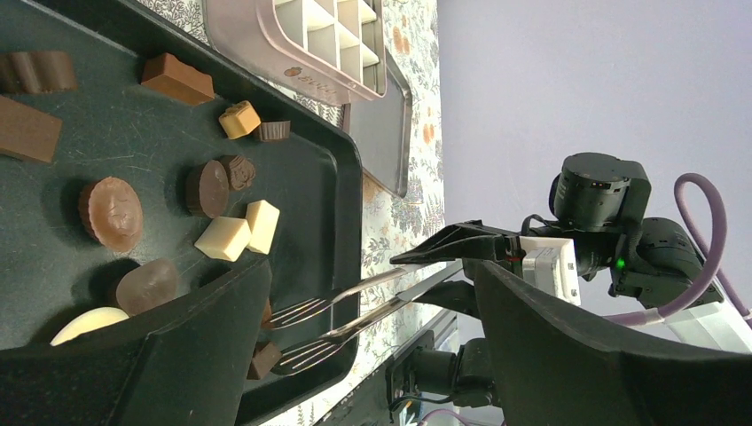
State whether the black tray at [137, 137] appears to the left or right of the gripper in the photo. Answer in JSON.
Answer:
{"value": "left"}
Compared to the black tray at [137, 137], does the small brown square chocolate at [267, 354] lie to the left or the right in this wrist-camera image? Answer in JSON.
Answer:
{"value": "right"}
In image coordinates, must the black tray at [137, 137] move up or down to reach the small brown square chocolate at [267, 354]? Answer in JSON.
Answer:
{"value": "down"}
